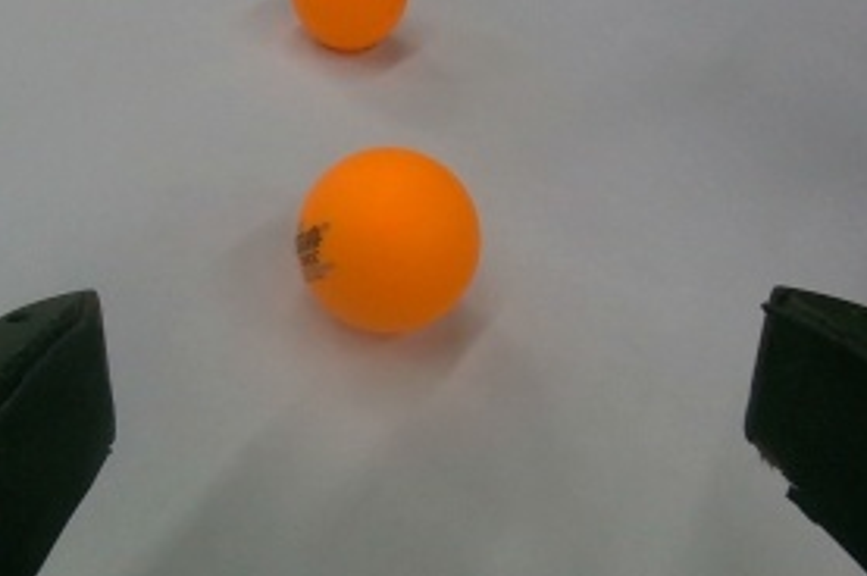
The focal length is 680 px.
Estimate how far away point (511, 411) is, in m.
0.148
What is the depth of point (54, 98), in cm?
20.2
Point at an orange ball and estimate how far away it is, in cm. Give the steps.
Position in the image: (389, 220)
Edges: (388, 148), (388, 333)
Apparent size = 333 - 148 = 185 px
True size ≈ 3.8 cm
Depth = focal length × true size / apparent size = 680 × 3.8 / 185 = 14.0 cm
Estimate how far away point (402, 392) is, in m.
0.148
